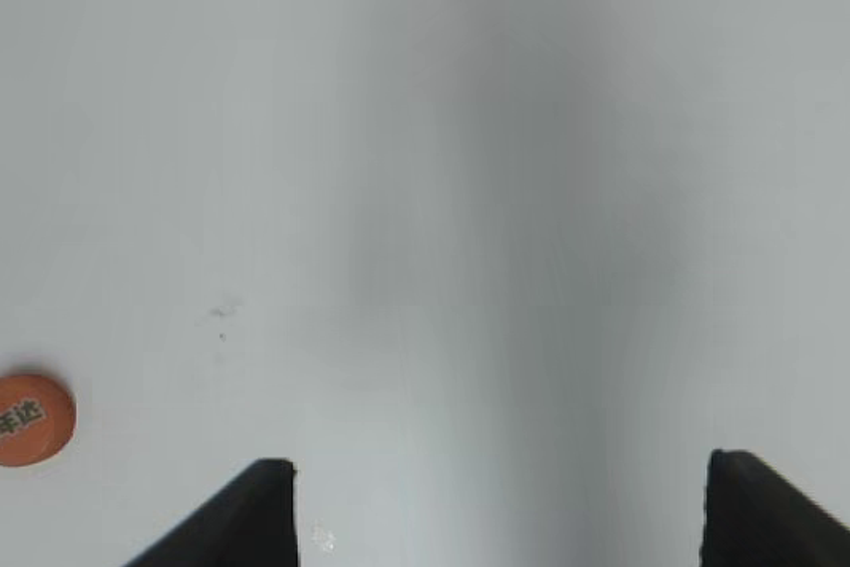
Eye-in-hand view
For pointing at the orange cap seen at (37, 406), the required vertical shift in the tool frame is down.
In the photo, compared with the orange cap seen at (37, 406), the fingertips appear lower.
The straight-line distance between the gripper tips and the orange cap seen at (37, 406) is 19.6 centimeters.
